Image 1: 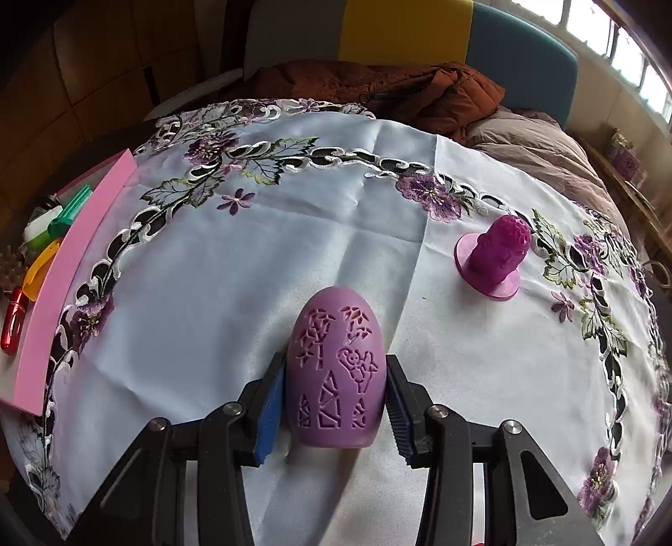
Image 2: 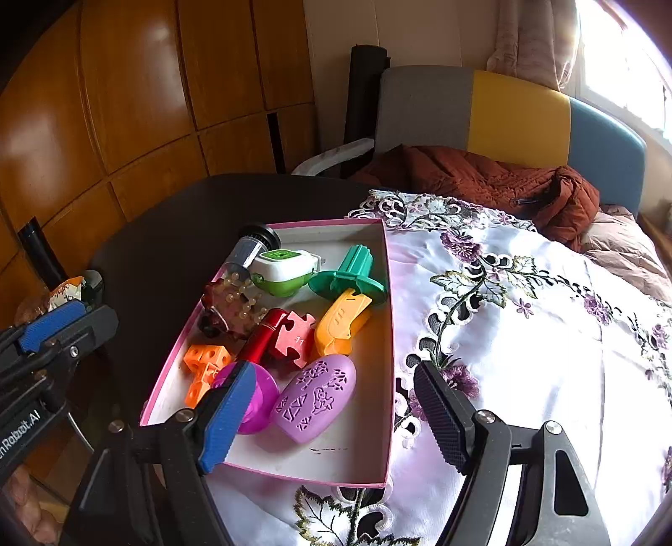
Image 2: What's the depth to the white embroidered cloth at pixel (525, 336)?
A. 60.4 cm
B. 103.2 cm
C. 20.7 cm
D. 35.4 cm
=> C
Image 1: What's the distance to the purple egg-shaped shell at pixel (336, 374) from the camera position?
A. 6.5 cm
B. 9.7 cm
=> B
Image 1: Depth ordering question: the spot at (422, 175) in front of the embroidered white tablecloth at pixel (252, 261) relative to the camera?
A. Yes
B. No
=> B
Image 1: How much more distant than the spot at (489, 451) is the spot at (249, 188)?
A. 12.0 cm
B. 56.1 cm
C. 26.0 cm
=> A
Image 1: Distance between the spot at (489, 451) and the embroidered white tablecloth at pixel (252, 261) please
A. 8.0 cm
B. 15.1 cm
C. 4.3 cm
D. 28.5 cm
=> B
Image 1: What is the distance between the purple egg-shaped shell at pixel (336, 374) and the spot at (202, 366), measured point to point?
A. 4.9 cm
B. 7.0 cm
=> B
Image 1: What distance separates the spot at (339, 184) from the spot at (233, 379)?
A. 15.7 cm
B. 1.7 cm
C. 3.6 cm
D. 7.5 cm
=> A
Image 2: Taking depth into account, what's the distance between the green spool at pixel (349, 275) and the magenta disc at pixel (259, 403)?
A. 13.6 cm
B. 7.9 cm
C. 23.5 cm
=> A
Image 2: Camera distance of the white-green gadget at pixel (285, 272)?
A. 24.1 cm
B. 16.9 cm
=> A
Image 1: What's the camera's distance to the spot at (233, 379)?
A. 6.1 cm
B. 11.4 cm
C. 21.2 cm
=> B
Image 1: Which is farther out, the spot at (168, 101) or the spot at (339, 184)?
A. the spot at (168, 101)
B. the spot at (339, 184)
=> A
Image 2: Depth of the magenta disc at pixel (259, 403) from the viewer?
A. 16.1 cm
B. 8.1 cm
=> A
